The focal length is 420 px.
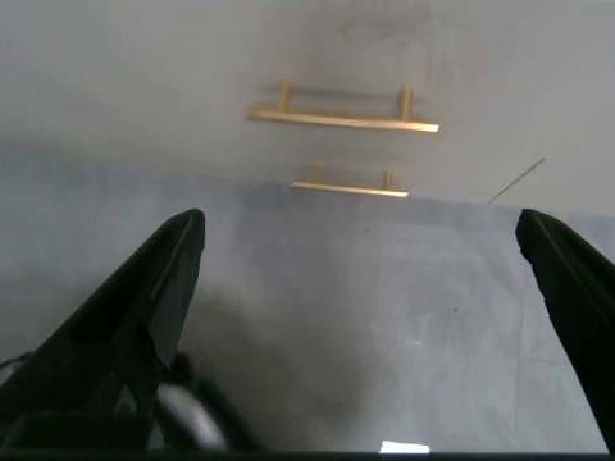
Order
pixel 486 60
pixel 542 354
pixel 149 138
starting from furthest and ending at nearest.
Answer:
pixel 542 354 > pixel 149 138 > pixel 486 60

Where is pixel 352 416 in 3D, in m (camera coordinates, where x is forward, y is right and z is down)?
(0.668, 0.074, 0.300)

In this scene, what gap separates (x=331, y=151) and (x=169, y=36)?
0.204 m

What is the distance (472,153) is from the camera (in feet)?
1.303

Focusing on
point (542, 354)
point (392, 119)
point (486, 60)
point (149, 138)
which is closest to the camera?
point (486, 60)

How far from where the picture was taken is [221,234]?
725 millimetres

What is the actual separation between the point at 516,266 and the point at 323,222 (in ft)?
1.063

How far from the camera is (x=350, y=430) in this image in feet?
2.178

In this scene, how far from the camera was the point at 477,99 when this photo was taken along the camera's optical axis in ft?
0.965

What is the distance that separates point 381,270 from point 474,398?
0.815 feet

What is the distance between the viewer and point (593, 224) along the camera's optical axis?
25.49 inches

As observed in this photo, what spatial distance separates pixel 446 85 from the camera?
0.923 ft

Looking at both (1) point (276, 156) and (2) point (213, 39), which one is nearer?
(2) point (213, 39)

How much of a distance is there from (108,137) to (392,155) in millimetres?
308

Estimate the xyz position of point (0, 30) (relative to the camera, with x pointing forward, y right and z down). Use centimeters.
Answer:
(28.1, -19.8, -13.0)

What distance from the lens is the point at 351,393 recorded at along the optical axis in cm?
67.3

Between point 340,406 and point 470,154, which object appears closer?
point 470,154

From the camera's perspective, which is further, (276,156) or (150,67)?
(276,156)

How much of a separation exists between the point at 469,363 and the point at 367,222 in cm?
27.9

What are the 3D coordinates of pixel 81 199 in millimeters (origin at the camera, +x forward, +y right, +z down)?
(760, -398, -56)

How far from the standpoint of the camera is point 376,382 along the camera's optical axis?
2.195 feet

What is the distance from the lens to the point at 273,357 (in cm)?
70.5

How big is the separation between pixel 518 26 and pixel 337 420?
62.4 cm
